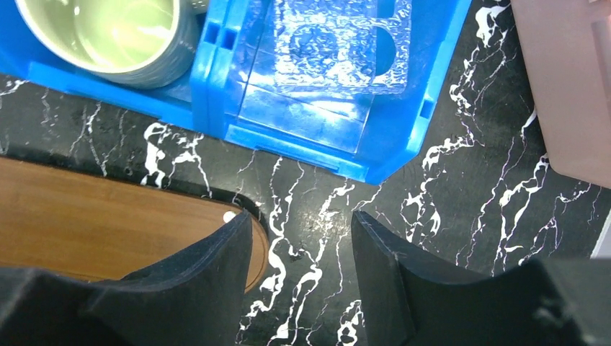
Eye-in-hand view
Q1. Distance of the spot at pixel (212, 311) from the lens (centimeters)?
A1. approx. 8.5 centimeters

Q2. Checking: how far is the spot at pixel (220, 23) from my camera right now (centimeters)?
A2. approx. 19.2 centimeters

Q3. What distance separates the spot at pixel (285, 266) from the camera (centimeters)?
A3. approx. 34.3 centimeters

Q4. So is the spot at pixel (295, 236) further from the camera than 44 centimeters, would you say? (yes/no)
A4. no

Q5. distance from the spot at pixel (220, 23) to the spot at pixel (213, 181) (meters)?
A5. approx. 0.166 meters

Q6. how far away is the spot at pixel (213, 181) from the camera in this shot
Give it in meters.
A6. approx. 0.319 meters

